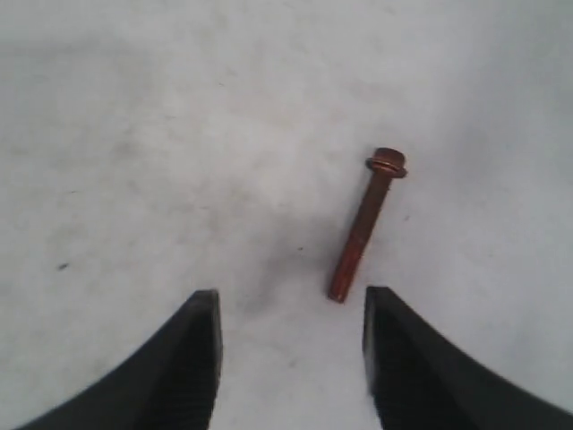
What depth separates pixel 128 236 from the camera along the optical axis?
0.17m

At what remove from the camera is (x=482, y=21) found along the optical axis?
21.2 centimetres

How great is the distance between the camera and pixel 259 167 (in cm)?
18.5

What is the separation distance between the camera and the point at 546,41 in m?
0.22

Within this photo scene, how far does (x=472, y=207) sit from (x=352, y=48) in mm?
89

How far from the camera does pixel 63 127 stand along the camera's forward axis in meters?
0.18

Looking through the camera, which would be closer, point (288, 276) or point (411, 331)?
point (411, 331)

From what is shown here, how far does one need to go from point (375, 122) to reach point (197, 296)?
0.397 ft

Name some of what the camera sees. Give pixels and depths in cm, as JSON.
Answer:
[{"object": "copper-coloured bolt", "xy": [364, 225], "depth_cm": 18.6}]

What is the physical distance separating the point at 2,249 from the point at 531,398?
17.4 cm

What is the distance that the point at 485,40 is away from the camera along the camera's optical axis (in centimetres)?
21.1

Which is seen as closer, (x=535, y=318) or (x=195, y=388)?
(x=195, y=388)

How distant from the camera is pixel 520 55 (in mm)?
213

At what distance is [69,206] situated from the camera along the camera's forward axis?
0.17 meters

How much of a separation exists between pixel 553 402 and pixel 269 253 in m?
0.14

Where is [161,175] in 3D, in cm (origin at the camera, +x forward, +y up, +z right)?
(17.9, 0.8, -5.1)

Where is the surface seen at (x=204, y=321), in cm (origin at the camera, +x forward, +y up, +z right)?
(9.7, -2.7, -1.8)
